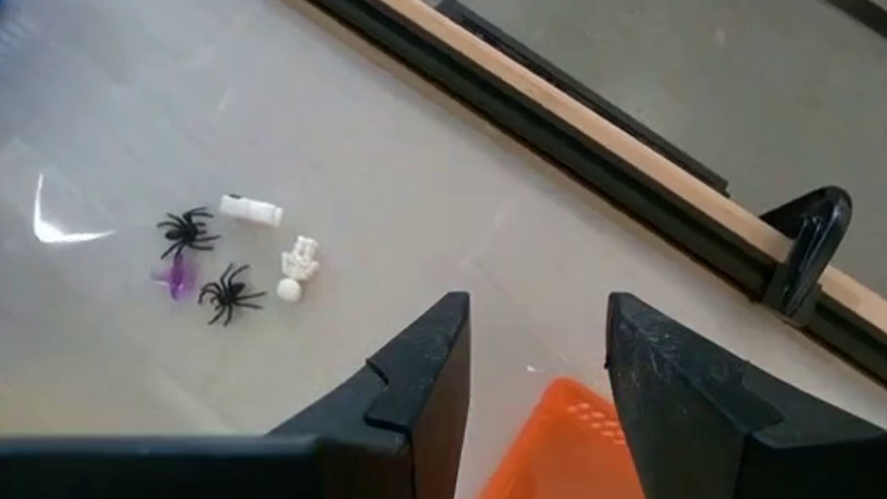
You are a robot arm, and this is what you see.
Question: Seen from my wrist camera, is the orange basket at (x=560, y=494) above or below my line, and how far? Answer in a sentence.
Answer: Nudge it 165 millimetres down.

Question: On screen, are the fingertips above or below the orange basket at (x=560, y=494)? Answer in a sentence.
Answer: The fingertips appear above the orange basket at (x=560, y=494) in the picture.

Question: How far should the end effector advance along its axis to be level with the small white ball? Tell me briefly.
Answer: Around 168 millimetres forward.

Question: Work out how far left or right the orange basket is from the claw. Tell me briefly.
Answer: 20 millimetres right.

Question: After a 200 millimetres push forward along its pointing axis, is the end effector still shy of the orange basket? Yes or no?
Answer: no

